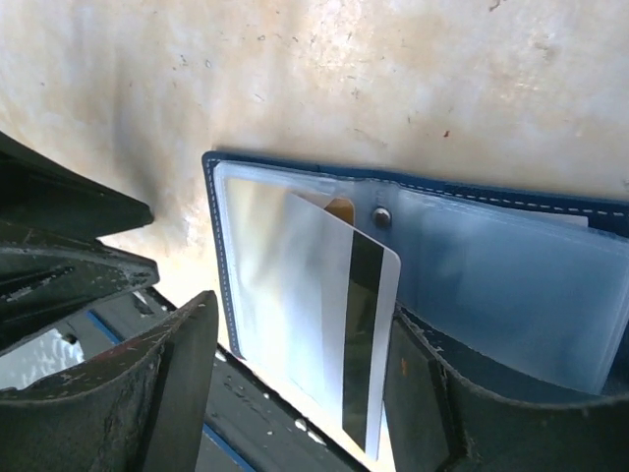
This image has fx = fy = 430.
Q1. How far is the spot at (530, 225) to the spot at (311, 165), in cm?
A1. approx 7.4 cm

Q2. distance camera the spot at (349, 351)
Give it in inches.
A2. Somewhere near 5.9 in.

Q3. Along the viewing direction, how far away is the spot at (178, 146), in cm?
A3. I'd say 19.0 cm.

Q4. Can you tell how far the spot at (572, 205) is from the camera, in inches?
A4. It's 4.4 in away.

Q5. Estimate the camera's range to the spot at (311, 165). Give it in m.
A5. 0.154 m.

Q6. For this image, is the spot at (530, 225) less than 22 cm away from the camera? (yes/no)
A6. Yes

